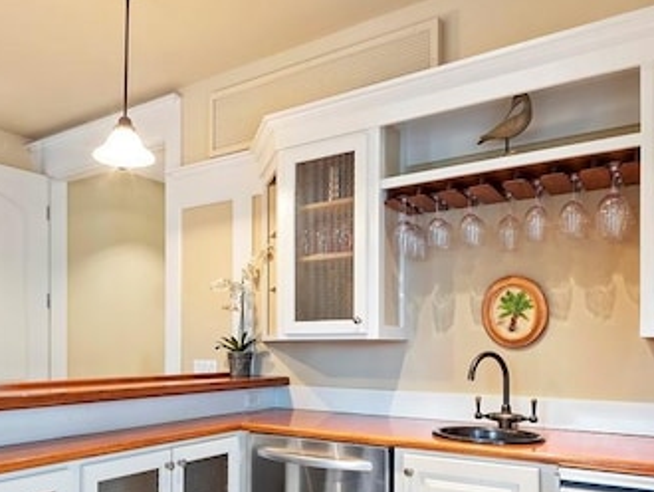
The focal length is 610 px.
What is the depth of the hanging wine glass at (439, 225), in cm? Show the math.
Opposite edges: (437, 195), (437, 249)
Physical size ≈ 22.9 cm
Size in the image = 249 − 195 = 54 px
Distance = focal length × physical size / size in the image = 610 × 22.9 / 54 = 258.7 cm
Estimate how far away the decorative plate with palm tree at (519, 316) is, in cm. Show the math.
Opposite edges: (515, 274), (515, 349)
Physical size ≈ 30.4 cm
Size in the image = 349 − 274 = 75 px
Distance = focal length × physical size / size in the image = 610 × 30.4 / 75 = 247.3 cm
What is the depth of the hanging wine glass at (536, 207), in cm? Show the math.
Opposite edges: (536, 178), (536, 241)
Physical size ≈ 23.4 cm
Size in the image = 241 − 178 = 63 px
Distance = focal length × physical size / size in the image = 610 × 23.4 / 63 = 226.6 cm
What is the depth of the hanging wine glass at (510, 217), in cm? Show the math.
Opposite edges: (507, 189), (507, 250)
Physical size ≈ 24.1 cm
Size in the image = 250 − 189 = 61 px
Distance = focal length × physical size / size in the image = 610 × 24.1 / 61 = 241.0 cm
